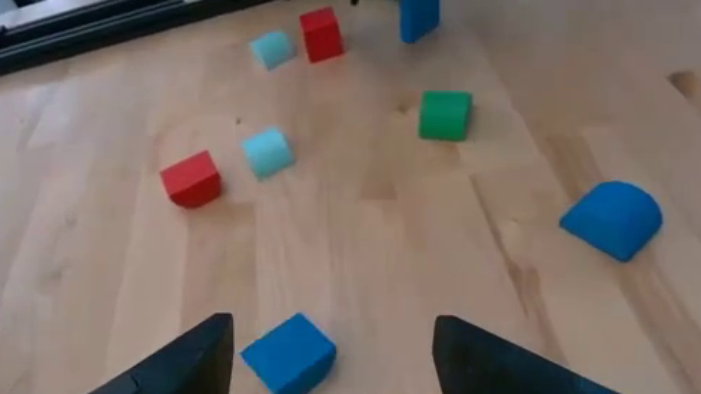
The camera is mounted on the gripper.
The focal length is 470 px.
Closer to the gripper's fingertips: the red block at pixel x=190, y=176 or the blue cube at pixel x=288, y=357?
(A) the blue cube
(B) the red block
(A)

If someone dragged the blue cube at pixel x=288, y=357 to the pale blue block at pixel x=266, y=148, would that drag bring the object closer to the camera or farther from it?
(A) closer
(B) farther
(B)

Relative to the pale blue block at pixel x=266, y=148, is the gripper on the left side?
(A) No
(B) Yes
(A)

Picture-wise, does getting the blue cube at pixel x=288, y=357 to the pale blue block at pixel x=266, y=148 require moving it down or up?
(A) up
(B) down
(A)

